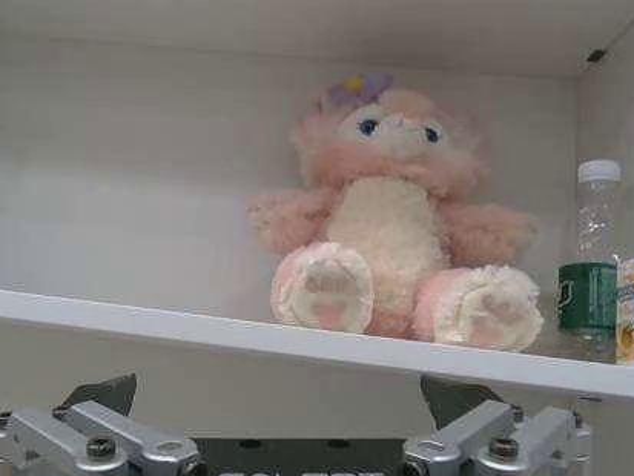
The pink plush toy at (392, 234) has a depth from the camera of 50 cm.
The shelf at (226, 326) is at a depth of 39 cm.
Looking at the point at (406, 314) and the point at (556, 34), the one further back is the point at (556, 34).
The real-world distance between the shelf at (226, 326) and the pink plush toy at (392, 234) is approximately 18 cm.
